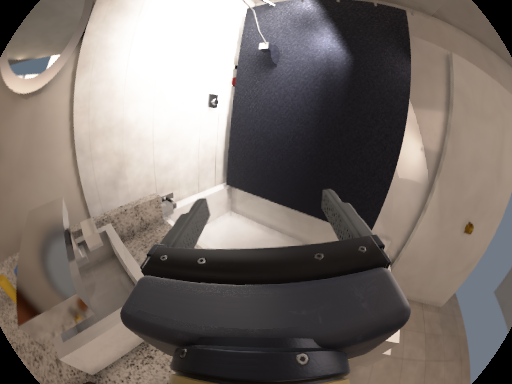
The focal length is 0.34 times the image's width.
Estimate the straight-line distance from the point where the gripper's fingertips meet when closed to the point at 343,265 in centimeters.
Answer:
11.0

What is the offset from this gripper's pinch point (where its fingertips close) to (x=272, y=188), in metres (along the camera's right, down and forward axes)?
(0.133, -0.041, 1.324)

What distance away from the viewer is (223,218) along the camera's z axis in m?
1.818

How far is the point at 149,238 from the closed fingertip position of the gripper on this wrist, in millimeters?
528

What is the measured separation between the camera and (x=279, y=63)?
3.620 ft

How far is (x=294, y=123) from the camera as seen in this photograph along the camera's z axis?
3.992 ft

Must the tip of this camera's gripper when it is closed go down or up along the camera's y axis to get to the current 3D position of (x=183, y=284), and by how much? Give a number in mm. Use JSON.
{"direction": "down", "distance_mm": 25}

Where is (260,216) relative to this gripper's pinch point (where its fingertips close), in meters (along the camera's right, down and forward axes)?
(0.038, 0.241, 1.613)

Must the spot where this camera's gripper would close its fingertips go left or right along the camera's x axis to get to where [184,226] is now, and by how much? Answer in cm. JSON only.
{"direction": "left", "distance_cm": 6.1}

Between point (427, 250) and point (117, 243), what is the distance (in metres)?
1.908

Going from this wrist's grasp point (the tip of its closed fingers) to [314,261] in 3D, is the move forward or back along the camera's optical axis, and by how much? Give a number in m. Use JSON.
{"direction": "back", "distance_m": 0.100}

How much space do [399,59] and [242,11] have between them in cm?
150.9

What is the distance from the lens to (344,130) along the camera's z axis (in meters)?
1.042

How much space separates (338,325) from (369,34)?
152.1 centimetres

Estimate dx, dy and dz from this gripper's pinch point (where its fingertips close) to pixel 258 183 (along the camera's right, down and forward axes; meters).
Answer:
(0.014, -0.086, 1.385)

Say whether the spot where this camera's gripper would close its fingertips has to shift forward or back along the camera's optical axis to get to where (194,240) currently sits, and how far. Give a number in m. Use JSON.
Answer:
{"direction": "back", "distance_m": 0.036}

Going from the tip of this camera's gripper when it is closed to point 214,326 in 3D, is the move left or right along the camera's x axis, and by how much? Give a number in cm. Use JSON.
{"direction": "left", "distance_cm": 2.1}

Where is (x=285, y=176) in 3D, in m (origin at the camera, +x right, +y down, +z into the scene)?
(0.238, -0.125, 1.390)

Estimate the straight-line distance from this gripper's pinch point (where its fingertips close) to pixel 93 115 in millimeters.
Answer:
1086

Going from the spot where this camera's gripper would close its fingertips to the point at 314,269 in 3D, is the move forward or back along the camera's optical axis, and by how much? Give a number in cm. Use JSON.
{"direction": "back", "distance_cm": 10.3}
